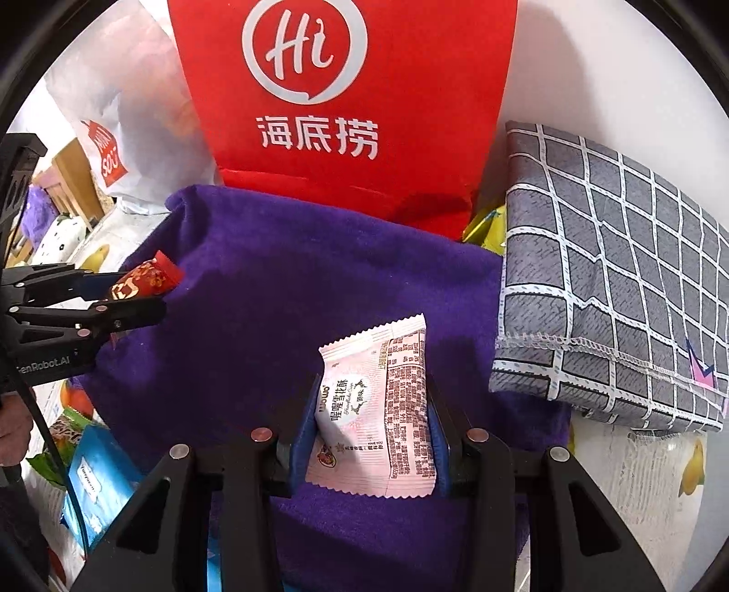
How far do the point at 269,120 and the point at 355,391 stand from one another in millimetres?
182

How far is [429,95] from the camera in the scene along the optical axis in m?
0.112

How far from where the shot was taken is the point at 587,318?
4.63 inches

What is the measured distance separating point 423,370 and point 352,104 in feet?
0.477

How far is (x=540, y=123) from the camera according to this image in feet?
0.593

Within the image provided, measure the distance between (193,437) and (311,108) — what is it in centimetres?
21.7

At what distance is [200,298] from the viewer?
0.192 meters

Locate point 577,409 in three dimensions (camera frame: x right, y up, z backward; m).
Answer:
(0.138, -0.066, -0.141)

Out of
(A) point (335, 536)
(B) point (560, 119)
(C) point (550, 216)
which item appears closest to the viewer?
(A) point (335, 536)

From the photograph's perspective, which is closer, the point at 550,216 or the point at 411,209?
the point at 550,216

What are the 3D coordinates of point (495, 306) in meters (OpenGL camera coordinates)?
(0.078, 0.002, -0.162)

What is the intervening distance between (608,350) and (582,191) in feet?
0.429

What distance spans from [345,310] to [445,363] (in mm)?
73

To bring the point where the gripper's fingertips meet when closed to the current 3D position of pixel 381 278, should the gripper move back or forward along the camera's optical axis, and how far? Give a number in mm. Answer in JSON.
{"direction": "forward", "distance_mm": 67}

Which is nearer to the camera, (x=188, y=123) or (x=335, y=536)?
(x=335, y=536)

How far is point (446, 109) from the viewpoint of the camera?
0.116 metres

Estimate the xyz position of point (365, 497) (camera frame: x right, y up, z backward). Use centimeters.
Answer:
(-0.2, -9.9, -12.5)

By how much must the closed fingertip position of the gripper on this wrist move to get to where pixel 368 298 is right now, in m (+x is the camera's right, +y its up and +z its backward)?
(-0.002, 0.044, -0.059)

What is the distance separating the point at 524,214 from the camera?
0.149 m

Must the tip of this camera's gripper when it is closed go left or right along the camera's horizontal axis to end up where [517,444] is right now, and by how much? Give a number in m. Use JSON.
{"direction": "right", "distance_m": 0.075}

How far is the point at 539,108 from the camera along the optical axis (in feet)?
0.559

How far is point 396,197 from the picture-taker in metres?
0.177

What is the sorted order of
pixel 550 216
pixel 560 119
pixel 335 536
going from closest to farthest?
pixel 335 536 < pixel 550 216 < pixel 560 119

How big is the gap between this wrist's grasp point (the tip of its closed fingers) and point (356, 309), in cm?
6.8

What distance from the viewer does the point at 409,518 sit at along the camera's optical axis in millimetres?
116
